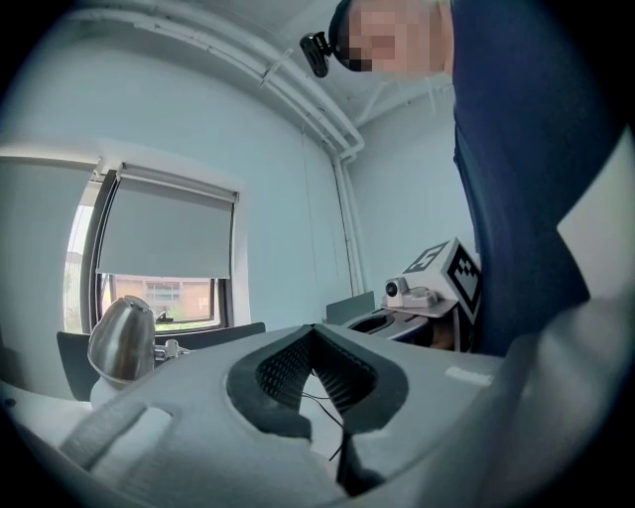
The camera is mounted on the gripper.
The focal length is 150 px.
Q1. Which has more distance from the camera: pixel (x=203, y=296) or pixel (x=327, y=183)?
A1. Pixel (x=327, y=183).

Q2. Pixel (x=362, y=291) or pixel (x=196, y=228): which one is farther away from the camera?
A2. Pixel (x=362, y=291).

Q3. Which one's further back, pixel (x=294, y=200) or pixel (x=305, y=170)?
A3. Pixel (x=305, y=170).

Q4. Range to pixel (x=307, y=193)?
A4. About 1.26 m.

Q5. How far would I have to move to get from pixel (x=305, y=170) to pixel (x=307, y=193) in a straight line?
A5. About 0.29 m.

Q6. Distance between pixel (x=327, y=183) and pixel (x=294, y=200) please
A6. About 0.71 m.

